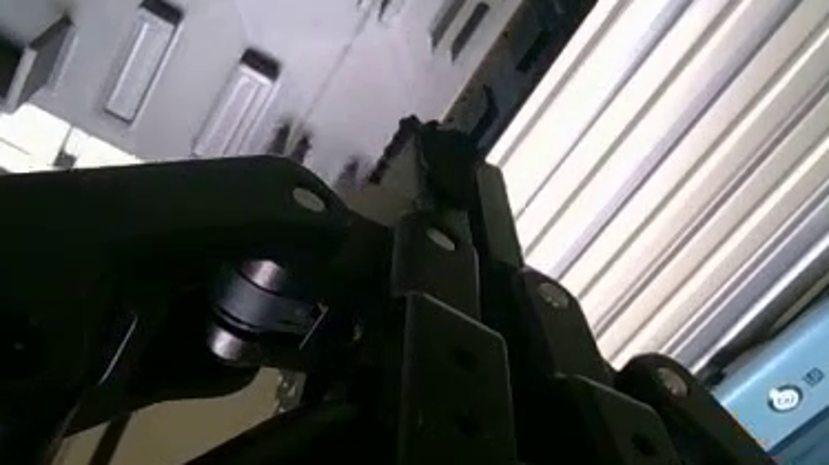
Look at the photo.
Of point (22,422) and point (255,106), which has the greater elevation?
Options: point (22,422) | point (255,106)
point (22,422)
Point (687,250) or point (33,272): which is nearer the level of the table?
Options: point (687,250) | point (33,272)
point (687,250)
